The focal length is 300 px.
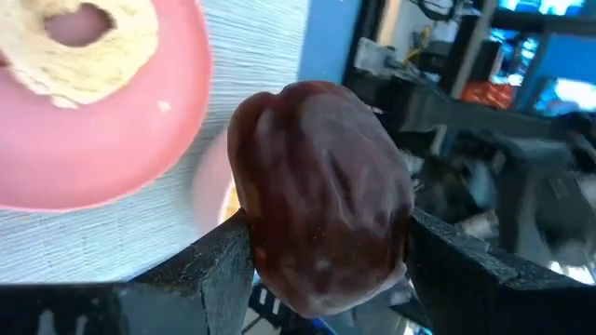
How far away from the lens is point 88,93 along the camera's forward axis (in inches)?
7.82

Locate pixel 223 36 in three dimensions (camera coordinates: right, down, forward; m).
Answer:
(-0.077, -0.133, 0.298)

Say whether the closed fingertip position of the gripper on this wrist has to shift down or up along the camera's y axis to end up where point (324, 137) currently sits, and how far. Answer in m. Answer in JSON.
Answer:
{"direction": "up", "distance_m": 0.028}

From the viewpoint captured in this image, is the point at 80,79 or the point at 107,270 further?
the point at 107,270

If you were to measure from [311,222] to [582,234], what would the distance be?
0.576 ft

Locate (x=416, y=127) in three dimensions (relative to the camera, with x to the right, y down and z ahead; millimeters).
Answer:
(198, -72, 511)

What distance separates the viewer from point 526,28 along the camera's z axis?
66.9cm

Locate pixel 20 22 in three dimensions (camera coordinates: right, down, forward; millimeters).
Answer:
(-148, -78, 159)

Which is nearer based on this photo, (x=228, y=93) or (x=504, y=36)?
(x=228, y=93)

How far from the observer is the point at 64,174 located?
214mm

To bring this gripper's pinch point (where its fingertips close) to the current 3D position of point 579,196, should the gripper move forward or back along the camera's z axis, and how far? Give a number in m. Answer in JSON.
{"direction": "forward", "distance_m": 0.055}

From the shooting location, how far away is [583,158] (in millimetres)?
171

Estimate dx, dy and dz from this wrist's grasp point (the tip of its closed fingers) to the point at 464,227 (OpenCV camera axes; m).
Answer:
(0.103, 0.021, 0.098)

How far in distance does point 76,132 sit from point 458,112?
0.51 metres

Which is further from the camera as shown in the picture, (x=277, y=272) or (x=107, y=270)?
(x=107, y=270)

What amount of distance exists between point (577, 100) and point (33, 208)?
3.142 feet

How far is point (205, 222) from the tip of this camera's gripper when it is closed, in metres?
0.20

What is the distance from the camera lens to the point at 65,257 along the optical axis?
0.25 meters

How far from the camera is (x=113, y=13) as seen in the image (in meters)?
0.20

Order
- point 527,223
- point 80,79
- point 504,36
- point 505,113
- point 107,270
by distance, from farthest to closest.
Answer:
point 504,36 > point 505,113 > point 107,270 > point 80,79 > point 527,223

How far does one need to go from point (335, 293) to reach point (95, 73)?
0.21 metres

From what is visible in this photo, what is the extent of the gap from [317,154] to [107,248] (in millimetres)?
279

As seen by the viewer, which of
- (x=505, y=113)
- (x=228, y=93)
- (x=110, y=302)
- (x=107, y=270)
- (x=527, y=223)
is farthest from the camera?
(x=505, y=113)

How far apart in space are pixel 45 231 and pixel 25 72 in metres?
0.12

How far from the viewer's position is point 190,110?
27.4 centimetres

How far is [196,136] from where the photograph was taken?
12.48 inches

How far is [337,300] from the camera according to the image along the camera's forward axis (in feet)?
0.28
